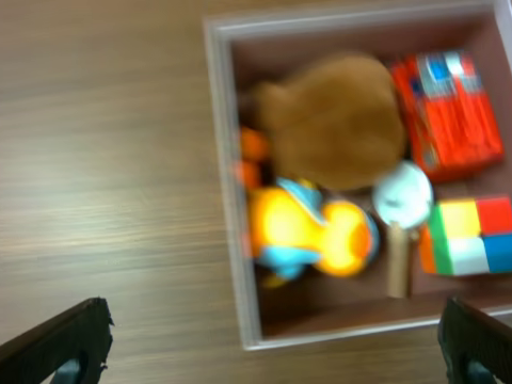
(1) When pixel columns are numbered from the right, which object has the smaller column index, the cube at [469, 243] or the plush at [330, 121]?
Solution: The cube.
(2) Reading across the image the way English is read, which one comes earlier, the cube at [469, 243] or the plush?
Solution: The plush.
